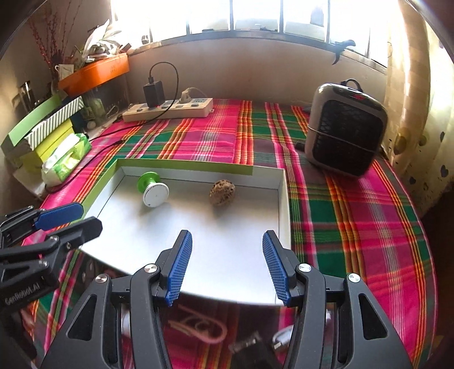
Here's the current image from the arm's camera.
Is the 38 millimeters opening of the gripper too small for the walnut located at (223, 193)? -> Nope
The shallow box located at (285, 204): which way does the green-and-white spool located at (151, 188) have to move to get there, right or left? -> right
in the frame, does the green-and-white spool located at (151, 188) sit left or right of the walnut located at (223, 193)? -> left
